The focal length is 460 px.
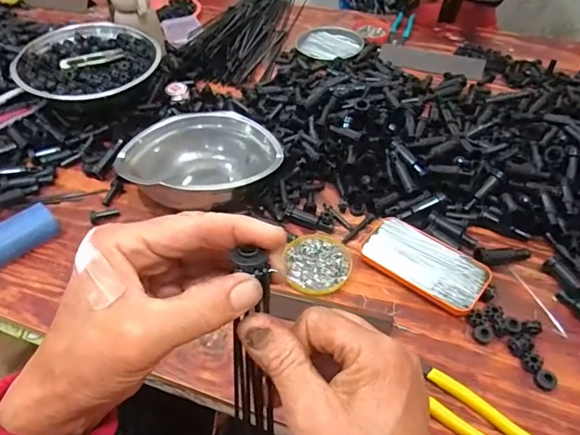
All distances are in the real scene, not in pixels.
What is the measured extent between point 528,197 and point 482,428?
305 mm

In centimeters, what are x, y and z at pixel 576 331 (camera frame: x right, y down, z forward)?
(31.4, 12.5, 50.4)

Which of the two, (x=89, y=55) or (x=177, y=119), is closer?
(x=177, y=119)

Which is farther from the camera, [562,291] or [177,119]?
[177,119]

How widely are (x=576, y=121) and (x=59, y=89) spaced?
804 millimetres

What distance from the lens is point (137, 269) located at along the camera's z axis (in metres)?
0.224

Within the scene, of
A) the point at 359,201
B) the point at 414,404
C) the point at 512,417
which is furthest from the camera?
the point at 359,201

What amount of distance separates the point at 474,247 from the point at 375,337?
388mm

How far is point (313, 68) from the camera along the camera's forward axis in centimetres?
87.0

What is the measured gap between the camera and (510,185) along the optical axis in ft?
2.019

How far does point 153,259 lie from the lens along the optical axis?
0.227 metres

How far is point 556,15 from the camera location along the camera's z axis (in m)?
1.727

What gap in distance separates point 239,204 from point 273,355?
0.398 metres

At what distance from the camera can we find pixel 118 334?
0.201 meters

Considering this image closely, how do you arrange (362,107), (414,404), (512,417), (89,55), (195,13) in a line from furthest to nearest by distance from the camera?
(195,13)
(89,55)
(362,107)
(512,417)
(414,404)

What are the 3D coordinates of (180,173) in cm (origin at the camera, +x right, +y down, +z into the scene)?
(-16.3, -6.6, 68.2)

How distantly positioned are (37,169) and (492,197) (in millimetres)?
651

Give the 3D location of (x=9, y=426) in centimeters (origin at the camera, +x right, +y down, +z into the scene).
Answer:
(-13.2, 9.9, 21.7)

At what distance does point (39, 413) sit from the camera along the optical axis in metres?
0.213

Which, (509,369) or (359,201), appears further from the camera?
(359,201)

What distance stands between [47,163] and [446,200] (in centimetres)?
58.1

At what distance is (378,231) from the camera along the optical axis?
583 mm

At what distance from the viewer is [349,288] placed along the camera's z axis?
1.785 feet
